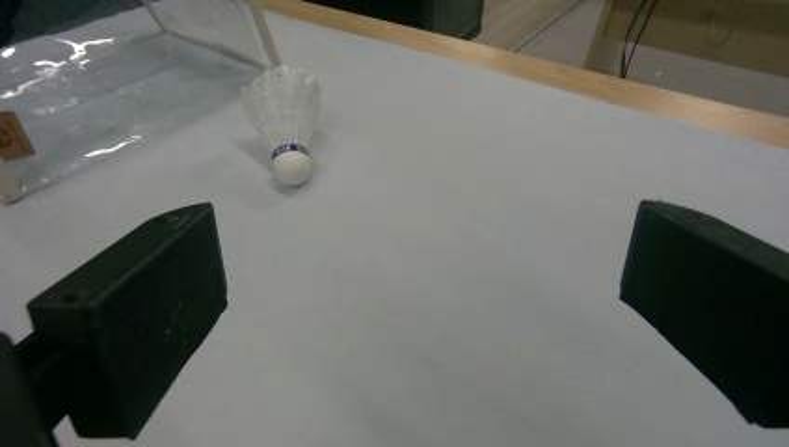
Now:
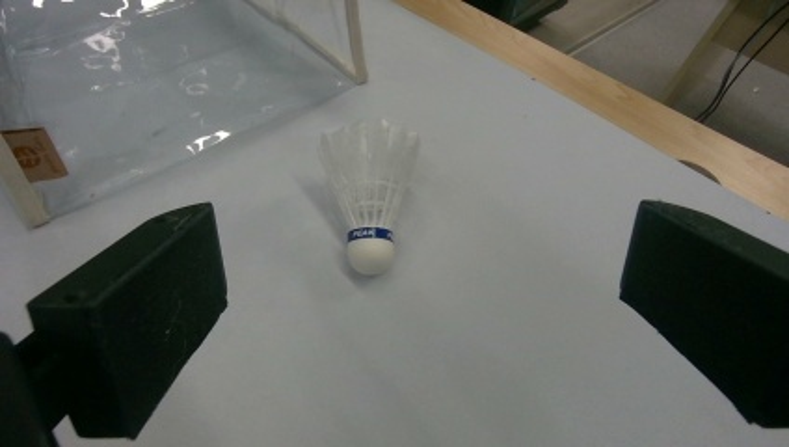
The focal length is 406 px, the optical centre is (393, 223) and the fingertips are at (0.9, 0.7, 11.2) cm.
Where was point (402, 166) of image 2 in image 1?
[307, 101]
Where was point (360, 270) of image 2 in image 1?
[284, 181]
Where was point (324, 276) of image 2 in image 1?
[259, 195]
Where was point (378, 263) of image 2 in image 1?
[297, 171]
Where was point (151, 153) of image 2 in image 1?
[107, 143]
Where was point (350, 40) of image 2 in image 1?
[261, 36]
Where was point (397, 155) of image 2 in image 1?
[299, 92]
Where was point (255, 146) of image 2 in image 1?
[194, 126]
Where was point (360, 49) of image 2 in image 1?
[270, 42]
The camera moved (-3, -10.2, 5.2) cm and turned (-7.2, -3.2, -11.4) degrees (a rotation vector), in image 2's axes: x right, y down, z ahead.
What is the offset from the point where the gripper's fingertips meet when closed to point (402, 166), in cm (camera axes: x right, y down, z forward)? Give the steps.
Match in image 1: (307, 101)
Lens distortion: small
With the camera's turn undone = (307, 101) rotated by (7.2, 3.2, 11.4) degrees = (359, 31)
Shift in y = 31 − 166 = -135 px
Pixels from centre = 31 − 223 = -192 px
Depth = (focal length × move down − pixels from centre × move ahead) ÷ shift = (406 × (-10.2) − (-192) × 5.2) ÷ (-135) = (-4141.2 − (-998.4)) ÷ (-135) = -3142.8 ÷ (-135) = 23.3 cm
Right of the camera = (x − centre x) × depth ÷ focal length = (402 − 393) × 23.3 ÷ 406 = 0.5 cm
Down from the camera = (y − centre y) × depth ÷ focal length = (166 − 223) × 23.3 ÷ 406 = -3.3 cm
From the fingertips = (right, down, depth) − fingertips = (0.5, -3.3, 23.3) − (0.9, 0.7, 11.2) = (-0.4, -4.0, 12.1) cm
Between the fingers? no
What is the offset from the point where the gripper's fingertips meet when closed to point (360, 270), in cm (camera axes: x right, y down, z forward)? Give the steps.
Match in image 1: (284, 181)
Lens distortion: small
With the camera's turn undone = (284, 181) rotated by (7.2, 3.2, 11.4) degrees = (321, 111)
Shift in y = 111 − 270 = -159 px
Pixels from centre = 111 − 223 = -112 px
Depth = (focal length × move down − pixels from centre × move ahead) ÷ shift = (406 × (-10.2) − (-112) × 5.2) ÷ (-159) = (-4141.2 − (-582.4)) ÷ (-159) = -3558.8 ÷ (-159) = 22.4 cm
Right of the camera = (x − centre x) × depth ÷ focal length = (360 − 393) × 22.4 ÷ 406 = -1.8 cm
Down from the camera = (y − centre y) × depth ÷ focal length = (270 − 223) × 22.4 ÷ 406 = 2.6 cm
From the fingertips = (right, down, depth) − fingertips = (-1.8, 2.6, 22.4) − (0.9, 0.7, 11.2) = (-2.7, 1.9, 11.2) cm
Between the fingers? no
